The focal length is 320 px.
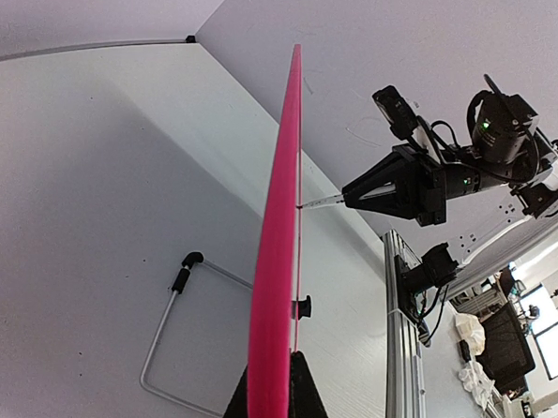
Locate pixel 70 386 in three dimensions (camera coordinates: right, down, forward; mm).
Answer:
(-146, 126, 167)

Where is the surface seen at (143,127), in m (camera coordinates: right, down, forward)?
(-0.177, -0.106, 0.384)

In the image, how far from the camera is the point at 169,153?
1.298 ft

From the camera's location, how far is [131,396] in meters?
0.20

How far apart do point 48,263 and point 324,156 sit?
2.198 feet

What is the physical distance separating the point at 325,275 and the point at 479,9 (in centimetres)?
67.0

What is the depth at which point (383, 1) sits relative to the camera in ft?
1.92

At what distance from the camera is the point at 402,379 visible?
0.47 m

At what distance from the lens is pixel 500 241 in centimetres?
67.9

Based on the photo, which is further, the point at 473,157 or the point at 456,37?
the point at 456,37

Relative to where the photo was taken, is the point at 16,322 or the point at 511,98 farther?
the point at 511,98

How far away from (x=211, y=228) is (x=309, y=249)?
0.19 metres

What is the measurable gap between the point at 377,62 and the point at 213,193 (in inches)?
19.65

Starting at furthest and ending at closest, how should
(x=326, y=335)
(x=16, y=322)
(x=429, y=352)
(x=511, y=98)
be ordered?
(x=429, y=352), (x=326, y=335), (x=511, y=98), (x=16, y=322)

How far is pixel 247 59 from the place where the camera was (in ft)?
2.37

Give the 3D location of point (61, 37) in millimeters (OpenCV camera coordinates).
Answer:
(-320, -253, 346)

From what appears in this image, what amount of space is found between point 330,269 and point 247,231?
17.8 centimetres

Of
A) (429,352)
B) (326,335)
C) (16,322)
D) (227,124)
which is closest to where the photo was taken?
(16,322)

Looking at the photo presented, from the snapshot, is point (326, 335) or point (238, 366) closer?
point (238, 366)

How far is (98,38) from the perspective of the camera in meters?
0.43

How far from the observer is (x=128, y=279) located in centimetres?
25.8

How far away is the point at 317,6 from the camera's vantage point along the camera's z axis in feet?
2.05

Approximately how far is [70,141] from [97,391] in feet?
0.81
